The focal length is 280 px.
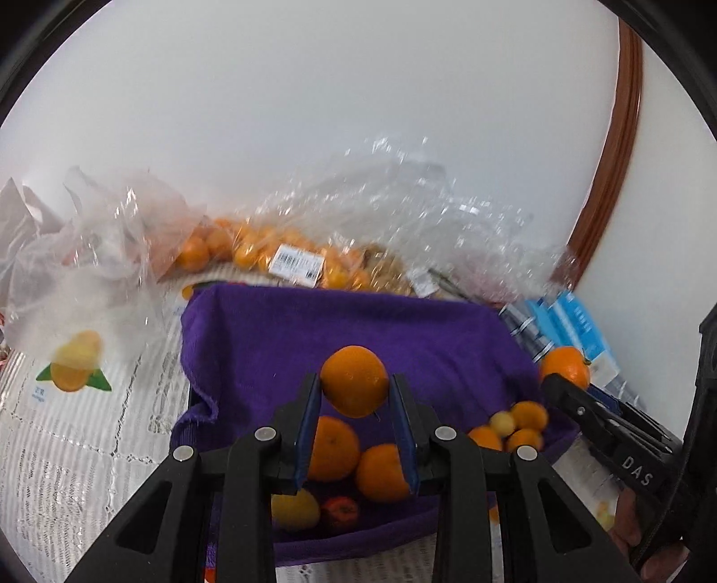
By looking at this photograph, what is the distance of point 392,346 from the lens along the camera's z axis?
0.894ft

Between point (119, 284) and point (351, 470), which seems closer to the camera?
point (351, 470)

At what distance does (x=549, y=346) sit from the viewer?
0.900 feet

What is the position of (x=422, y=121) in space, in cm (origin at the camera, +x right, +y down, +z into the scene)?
(10.1, -27.7, 32.4)

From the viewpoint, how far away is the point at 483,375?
10.41 inches

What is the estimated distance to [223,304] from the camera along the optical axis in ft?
0.703

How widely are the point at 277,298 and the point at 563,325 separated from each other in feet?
1.403

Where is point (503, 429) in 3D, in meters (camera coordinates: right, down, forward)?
(0.132, 0.104, 0.200)

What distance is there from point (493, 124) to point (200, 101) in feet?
1.455

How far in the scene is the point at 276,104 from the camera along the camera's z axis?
0.892ft

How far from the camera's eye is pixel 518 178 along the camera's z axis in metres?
0.405

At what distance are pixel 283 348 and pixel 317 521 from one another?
0.145 metres

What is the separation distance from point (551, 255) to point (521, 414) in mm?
482

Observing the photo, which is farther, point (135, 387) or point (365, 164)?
point (365, 164)

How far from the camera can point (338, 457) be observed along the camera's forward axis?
14.1 cm

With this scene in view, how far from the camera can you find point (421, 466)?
0.072 meters

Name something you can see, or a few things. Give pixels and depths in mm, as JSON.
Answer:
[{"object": "small red fruit", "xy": [341, 513], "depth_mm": 120}, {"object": "yellow fruit", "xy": [295, 510], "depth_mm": 114}, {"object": "purple towel", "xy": [403, 332], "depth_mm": 294}]

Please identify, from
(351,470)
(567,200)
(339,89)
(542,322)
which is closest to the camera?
(351,470)
